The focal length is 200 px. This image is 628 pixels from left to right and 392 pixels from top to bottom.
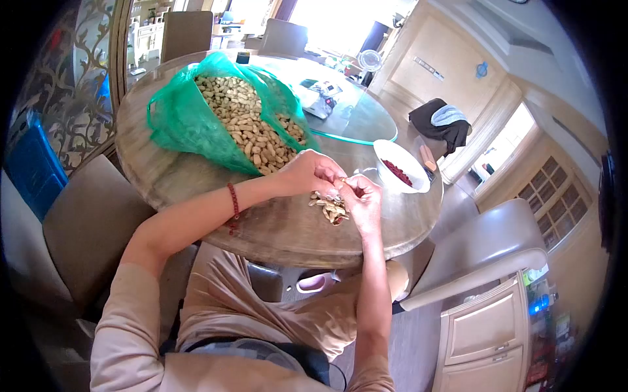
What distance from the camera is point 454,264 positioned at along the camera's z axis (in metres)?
0.65

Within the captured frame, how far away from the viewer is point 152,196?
0.29 metres

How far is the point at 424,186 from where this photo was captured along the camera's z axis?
505mm

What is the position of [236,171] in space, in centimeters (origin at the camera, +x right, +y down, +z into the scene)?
(-13.2, -5.6, 35.3)

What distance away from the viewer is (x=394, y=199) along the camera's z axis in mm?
507

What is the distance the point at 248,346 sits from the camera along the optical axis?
0.28 metres

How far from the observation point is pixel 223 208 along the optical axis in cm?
28.5

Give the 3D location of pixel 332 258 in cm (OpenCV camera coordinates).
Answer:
(4.5, 10.6, 36.0)

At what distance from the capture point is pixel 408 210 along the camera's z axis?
0.51 meters

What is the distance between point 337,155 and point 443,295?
624mm

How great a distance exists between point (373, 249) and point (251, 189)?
0.23 meters

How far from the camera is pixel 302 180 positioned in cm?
30.8

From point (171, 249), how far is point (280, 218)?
197mm

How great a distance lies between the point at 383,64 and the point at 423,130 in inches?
57.59

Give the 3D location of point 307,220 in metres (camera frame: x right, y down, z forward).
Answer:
(-0.001, 0.034, 0.366)

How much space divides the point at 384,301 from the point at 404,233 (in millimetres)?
185

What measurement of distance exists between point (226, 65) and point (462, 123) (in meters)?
1.35

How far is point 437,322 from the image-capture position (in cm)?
108.2
